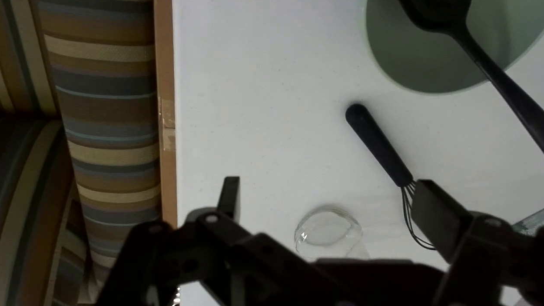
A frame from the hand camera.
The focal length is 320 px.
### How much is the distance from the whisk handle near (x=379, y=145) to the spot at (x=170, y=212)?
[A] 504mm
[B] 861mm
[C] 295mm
C

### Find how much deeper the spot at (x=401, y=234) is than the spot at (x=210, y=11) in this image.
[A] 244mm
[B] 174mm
B

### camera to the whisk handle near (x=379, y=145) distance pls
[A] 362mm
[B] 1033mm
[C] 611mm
A

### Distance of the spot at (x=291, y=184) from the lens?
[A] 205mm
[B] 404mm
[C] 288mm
B

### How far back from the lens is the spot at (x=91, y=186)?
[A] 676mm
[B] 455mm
B

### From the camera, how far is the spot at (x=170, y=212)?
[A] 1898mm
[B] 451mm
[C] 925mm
B

